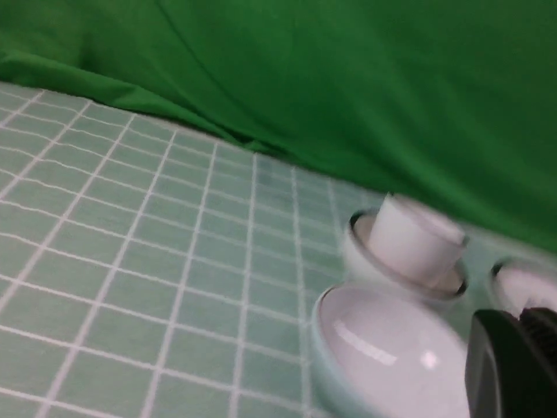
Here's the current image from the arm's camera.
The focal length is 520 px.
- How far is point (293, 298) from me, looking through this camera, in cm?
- Approximately 42 centimetres.
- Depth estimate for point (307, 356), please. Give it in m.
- Approximately 0.37 metres.
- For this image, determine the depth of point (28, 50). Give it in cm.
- Approximately 58 centimetres.
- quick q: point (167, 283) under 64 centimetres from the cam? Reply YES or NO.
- YES.
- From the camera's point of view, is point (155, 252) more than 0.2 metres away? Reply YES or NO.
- YES.
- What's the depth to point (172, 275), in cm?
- Approximately 38 centimetres.
